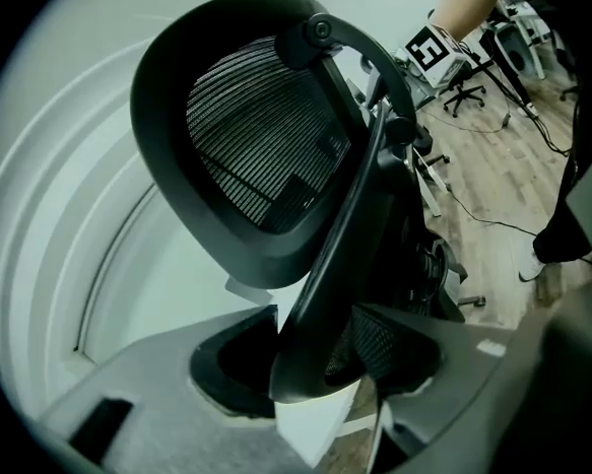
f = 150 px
Camera-to-point (443,206) range, in inches?
34.1 inches, roughly.
Check whether the distance from the camera to point (194,261) is below 57 inches. Answer yes or no.
yes
Report the point-to-point distance between point (183,298) and point (443,206). Give it in inches.
Estimated: 75.7 inches.
Depth difference? point (438,128) vs. point (273,299). Give it in inches.
16.8 inches farther.
How much is the distance from point (194,261) to point (273,299), in inches?
I get 22.2 inches.
